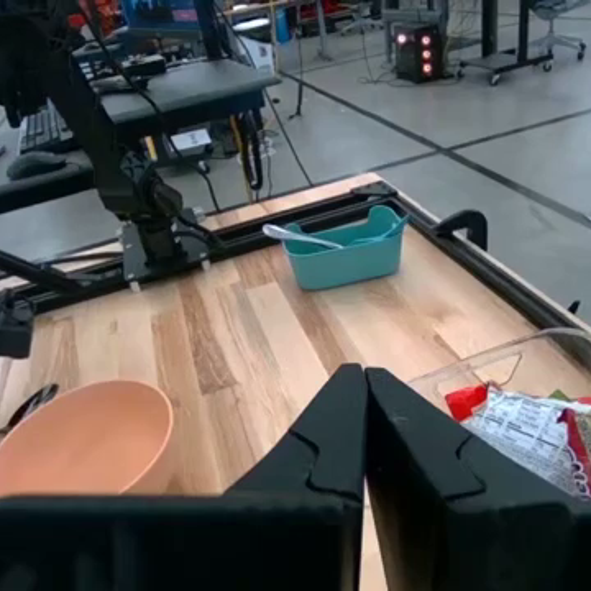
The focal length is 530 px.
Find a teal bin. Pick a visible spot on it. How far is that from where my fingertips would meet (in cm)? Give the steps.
Where the fingertips would meet: at (368, 388), depth ≈ 10.9 cm
Teal bin: at (327, 268), depth ≈ 67.8 cm
Forward = object depth - fingertip depth = 67.8 - 10.9 = 56.9 cm
Right of the fingertips ≈ 0.3 cm
Down from the fingertips ≈ -5.6 cm
Total distance = √(forward² + right² + down²) = √(56.9² + 0.3² + (-5.6)²) = 57.2 cm
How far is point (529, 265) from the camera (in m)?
2.25
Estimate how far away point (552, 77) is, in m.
4.48
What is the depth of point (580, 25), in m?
5.57
